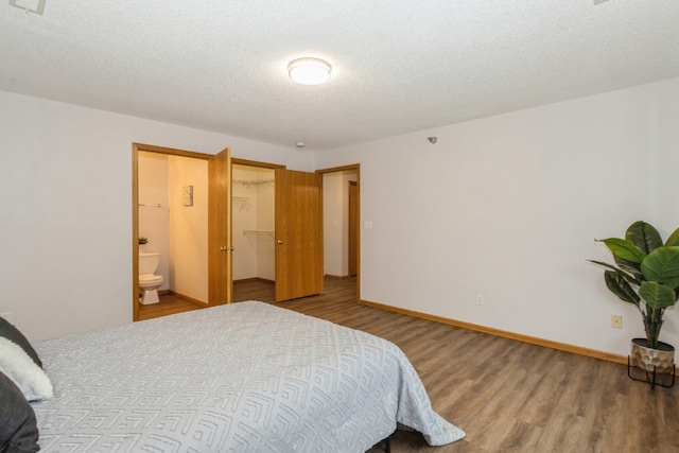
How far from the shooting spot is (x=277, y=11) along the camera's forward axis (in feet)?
6.01

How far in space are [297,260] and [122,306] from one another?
2446 mm

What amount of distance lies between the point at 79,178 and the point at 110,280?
1125 mm

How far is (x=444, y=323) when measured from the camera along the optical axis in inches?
163

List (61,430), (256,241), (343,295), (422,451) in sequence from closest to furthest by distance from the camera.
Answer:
(61,430) → (422,451) → (343,295) → (256,241)

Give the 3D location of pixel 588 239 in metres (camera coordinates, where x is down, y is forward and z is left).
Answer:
(0.12, 3.14, -2.37)

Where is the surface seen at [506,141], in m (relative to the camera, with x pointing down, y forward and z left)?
(-0.94, 3.64, -1.85)

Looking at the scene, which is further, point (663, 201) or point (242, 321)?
point (663, 201)

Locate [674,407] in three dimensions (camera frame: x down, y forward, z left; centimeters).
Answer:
(124, 225, -228)

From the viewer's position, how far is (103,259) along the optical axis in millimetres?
3572

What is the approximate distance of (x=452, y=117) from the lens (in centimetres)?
377

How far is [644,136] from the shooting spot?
287cm

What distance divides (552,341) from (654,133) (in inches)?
82.8

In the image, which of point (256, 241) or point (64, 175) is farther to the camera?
point (256, 241)

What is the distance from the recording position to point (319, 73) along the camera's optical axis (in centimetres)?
243

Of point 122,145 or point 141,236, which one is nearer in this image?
point 122,145

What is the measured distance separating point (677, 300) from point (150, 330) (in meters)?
3.88

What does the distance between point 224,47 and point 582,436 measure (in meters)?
3.32

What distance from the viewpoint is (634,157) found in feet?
9.53

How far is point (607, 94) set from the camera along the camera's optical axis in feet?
9.94

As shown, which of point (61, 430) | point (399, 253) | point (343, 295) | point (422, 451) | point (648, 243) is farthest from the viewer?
point (343, 295)

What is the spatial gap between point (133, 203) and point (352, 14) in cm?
324

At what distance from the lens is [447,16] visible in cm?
188
